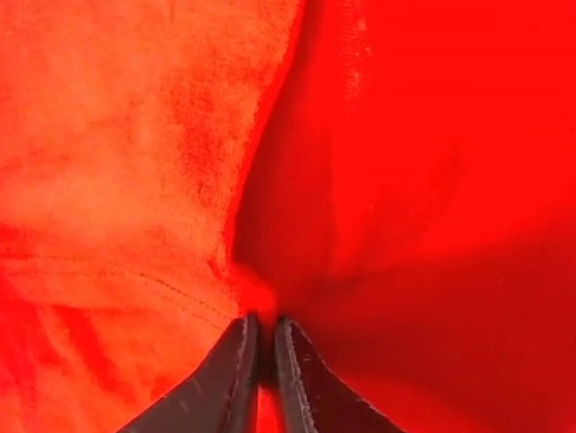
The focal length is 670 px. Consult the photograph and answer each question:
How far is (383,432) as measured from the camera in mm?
83

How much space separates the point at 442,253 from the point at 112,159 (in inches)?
3.25

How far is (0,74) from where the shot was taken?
17.6 cm

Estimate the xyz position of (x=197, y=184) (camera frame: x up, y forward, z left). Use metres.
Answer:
(0.007, 0.145, 0.020)

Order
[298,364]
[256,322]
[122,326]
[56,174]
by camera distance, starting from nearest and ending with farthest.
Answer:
[298,364], [256,322], [56,174], [122,326]

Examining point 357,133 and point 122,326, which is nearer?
point 357,133

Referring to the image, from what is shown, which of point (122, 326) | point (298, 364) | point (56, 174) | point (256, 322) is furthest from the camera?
point (122, 326)

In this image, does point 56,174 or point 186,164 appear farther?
point 56,174

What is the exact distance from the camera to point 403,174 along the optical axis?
0.421 ft

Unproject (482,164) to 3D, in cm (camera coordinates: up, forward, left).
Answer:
(0.9, 12.1, -3.5)

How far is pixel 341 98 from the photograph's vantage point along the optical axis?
0.418 feet

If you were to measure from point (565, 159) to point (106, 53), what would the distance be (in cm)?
10.0

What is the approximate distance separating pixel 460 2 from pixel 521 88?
0.058 ft

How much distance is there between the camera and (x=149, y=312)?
0.19 metres

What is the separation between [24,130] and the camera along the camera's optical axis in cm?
18.0

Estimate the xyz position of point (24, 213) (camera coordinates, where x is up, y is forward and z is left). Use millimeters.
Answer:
(1, 188, 76)

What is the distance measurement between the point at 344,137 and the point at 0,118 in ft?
0.35

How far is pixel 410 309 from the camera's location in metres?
0.14

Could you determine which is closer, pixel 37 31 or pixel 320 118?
pixel 320 118

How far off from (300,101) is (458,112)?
0.099 feet

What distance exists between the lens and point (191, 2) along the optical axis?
0.13 meters

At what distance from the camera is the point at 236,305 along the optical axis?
0.15 meters

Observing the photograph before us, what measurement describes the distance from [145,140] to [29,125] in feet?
0.15
